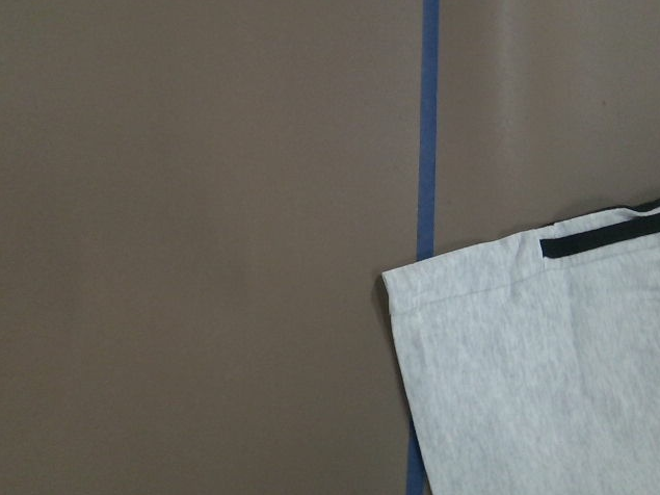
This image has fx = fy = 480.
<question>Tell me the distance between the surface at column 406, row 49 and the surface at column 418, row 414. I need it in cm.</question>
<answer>It's about 21.2cm.</answer>
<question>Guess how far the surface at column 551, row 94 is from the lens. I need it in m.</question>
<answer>Around 0.307m.</answer>
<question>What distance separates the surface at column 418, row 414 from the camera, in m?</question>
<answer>The depth is 0.263m.</answer>
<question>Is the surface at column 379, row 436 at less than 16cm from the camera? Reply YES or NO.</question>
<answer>NO.</answer>
